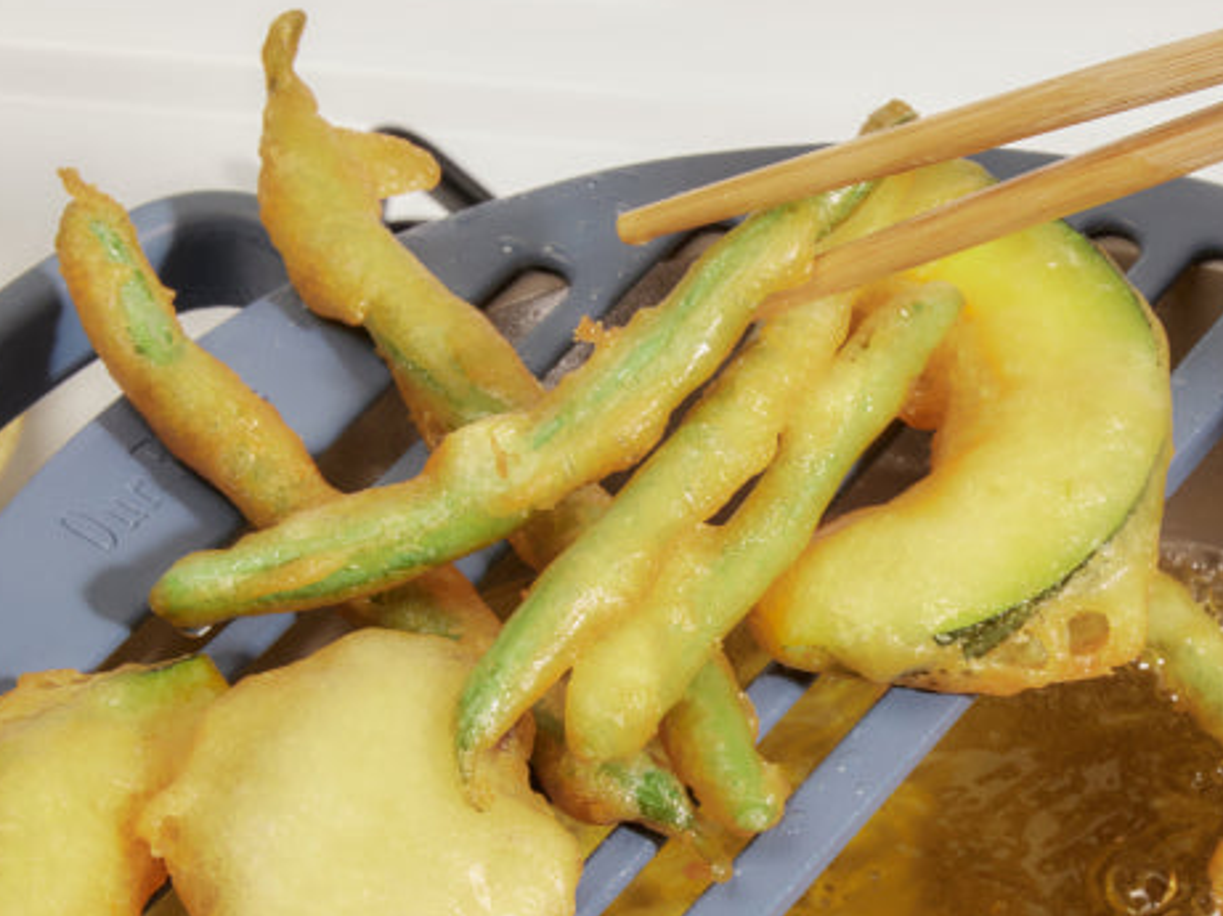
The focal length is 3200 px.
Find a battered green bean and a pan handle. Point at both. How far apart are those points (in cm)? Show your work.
Battered green bean: at (468, 388), depth ≈ 46.3 cm
Pan handle: at (14, 383), depth ≈ 49.8 cm
Gap in the image plane ≈ 7.3 cm
Depth gap = 49.8 − 46.3 = 3.5 cm
Straight-line distance = √(gap in the image plane² + depth gap²) = √(7.3² + 3.5²) = 8.1 cm
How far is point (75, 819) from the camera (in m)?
0.416
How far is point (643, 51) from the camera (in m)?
0.620
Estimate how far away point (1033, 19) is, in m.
0.618
